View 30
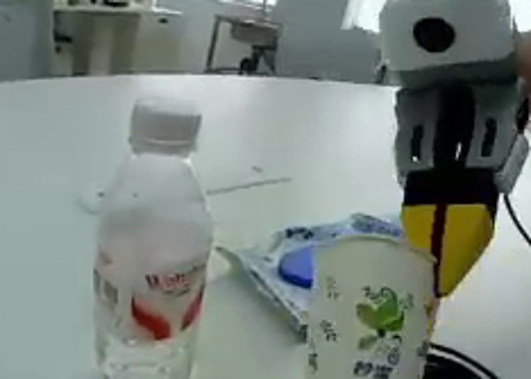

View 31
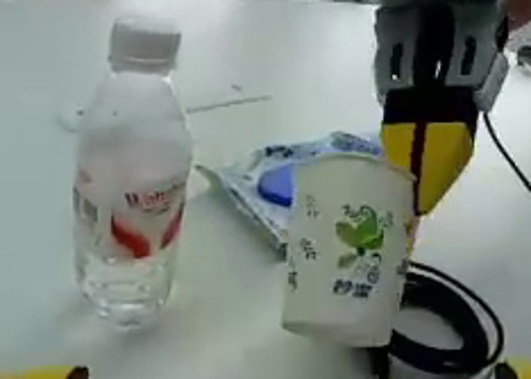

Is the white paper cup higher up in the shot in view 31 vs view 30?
Yes

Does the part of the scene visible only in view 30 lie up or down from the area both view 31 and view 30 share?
Up

